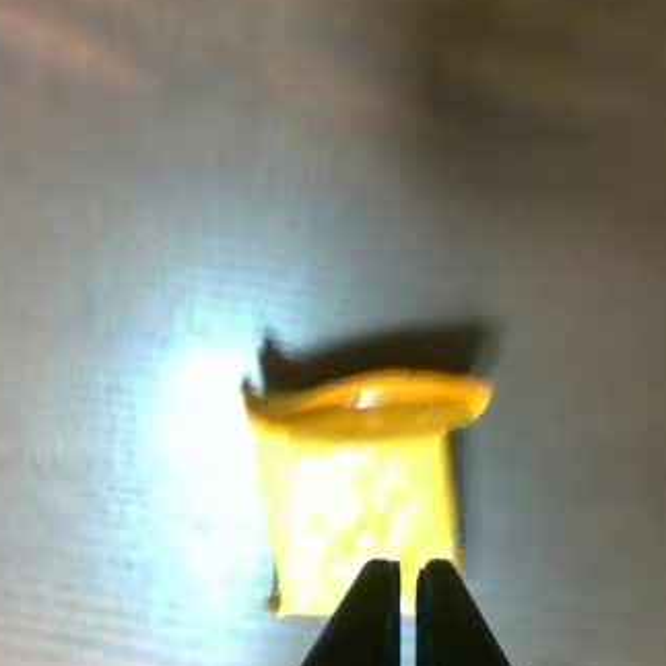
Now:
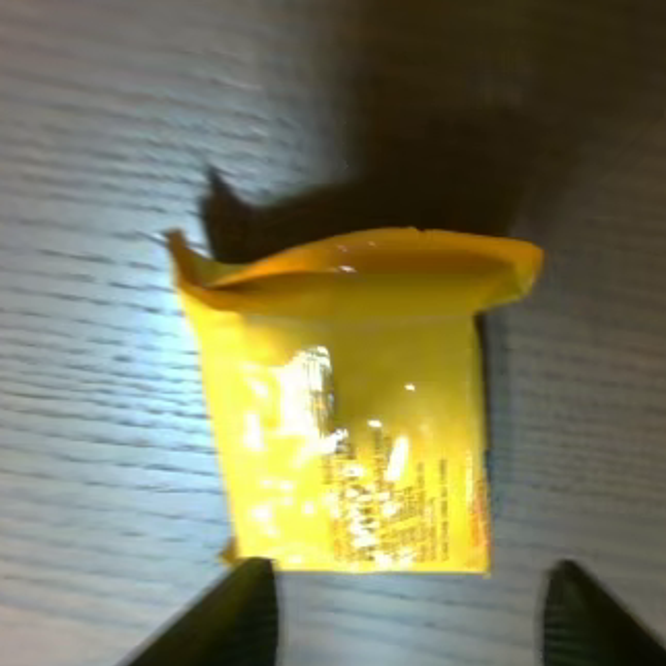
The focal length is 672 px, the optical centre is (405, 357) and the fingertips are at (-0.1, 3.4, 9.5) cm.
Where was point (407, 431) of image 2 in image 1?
[401, 514]
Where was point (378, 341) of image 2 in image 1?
[382, 450]
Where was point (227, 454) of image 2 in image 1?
[277, 532]
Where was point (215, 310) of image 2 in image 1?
[271, 432]
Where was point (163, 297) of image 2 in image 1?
[233, 422]
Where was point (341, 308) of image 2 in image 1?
[357, 428]
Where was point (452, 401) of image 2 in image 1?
[432, 491]
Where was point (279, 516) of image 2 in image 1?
[313, 577]
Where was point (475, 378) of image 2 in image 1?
[447, 475]
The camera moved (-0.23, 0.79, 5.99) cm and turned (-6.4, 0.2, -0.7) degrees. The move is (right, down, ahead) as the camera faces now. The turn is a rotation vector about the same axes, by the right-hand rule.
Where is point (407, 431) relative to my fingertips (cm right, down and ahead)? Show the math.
Match in image 1: (401, 514)
Lens distortion: small, but there's too little parallax to triangulate reliably
Depth by eye ≈ 11.7 cm
Right of the camera = (x − centre x) × depth / focal length = (407 − 405) × 11.7 / 672 = 0.0 cm
Down from the camera = (y − centre y) × depth / focal length = (431 − 357) × 11.7 / 672 = 1.3 cm
From the fingertips = (right, down, depth) − fingertips = (0.0, 1.3, 11.7) − (-0.1, 3.4, 9.5) = (0.1, -2.1, 2.2) cm
Between the fingers? no
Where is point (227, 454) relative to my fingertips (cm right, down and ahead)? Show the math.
Match in image 1: (277, 532)
Lens distortion: small
Without the rotation = (277, 532) rotated by (6.4, -0.2, 0.7) degrees = (276, 452)
Parallax in x = 276 − 227 = 49 px
Pixels from centre = 276 − 405 = -129 px
Depth = (focal length × move right − pixels from centre × move ahead) / parallax = (672 × (-0.23) − (-129) × 5.99) / 49 = (-154.56 − (-772.71)) / 49 = 618.15 / 49 = 12.6 cm
Right of the camera = (x − centre x) × depth / focal length = (227 − 405) × 12.6 / 672 = -3.3 cm
Down from the camera = (y − centre y) × depth / focal length = (454 − 357) × 12.6 / 672 = 1.8 cm
From the fingertips = (right, down, depth) − fingertips = (-3.3, 1.8, 12.6) − (-0.1, 3.4, 9.5) = (-3.2, -1.6, 3.1) cm
Between the fingers? no
